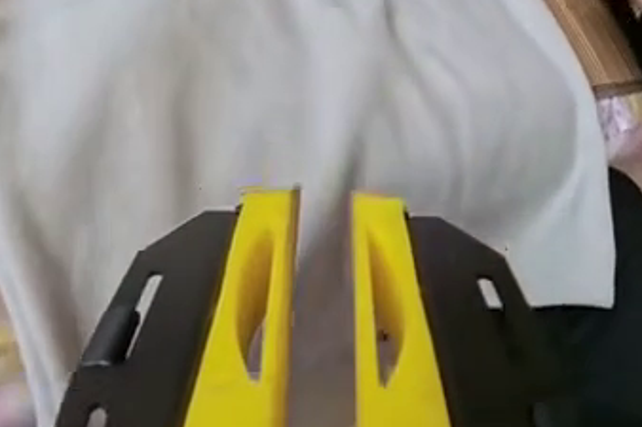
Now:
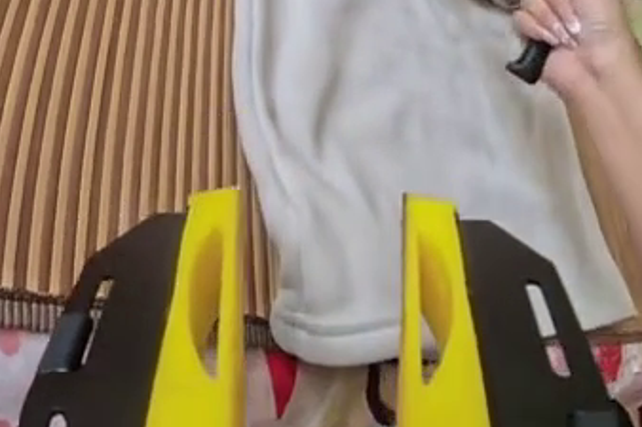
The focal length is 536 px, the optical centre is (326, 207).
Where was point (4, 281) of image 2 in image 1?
out of view
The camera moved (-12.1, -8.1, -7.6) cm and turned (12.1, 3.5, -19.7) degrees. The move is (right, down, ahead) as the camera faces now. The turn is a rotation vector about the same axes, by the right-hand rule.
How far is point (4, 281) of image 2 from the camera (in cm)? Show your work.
In image 1: out of view, so can't triangulate
Depth ≈ 15.7 cm
